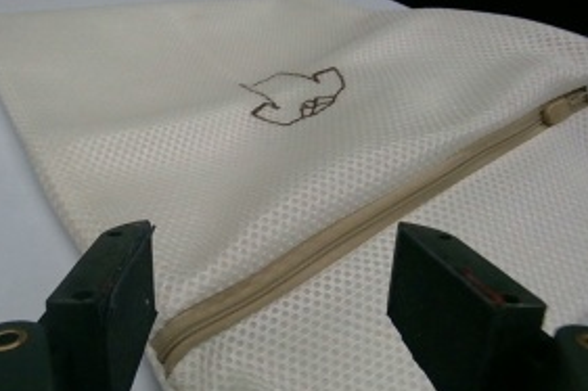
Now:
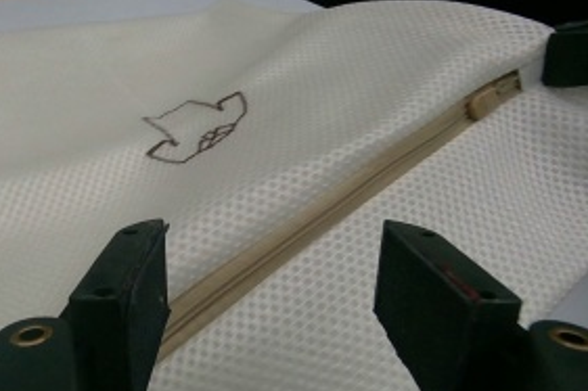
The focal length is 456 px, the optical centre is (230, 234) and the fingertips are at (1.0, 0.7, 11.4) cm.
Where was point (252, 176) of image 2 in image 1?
[358, 146]
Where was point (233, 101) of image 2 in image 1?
[329, 75]
